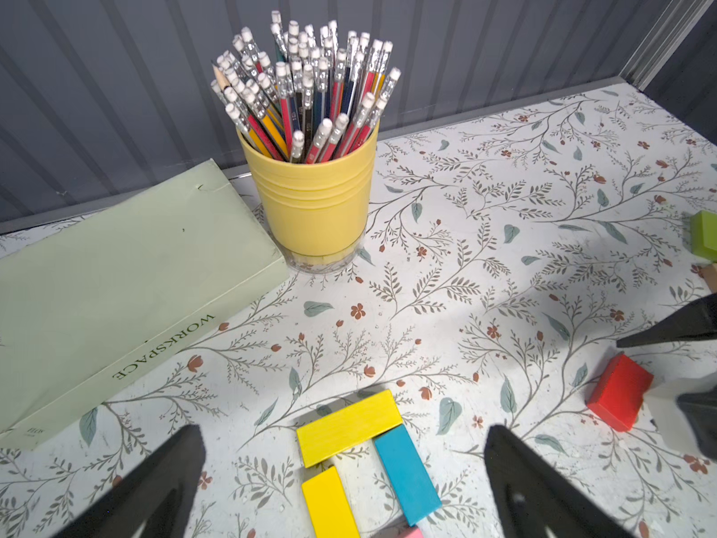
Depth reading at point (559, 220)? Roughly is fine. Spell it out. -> forty centimetres
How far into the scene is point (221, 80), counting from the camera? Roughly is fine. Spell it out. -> nineteen centimetres
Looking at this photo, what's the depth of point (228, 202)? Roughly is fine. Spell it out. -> thirty-four centimetres
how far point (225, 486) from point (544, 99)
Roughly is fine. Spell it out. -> sixty-eight centimetres
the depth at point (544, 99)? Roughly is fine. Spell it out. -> fifty-three centimetres
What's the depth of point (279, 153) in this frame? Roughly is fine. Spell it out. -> twenty-five centimetres
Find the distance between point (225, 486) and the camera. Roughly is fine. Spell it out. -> twenty-five centimetres
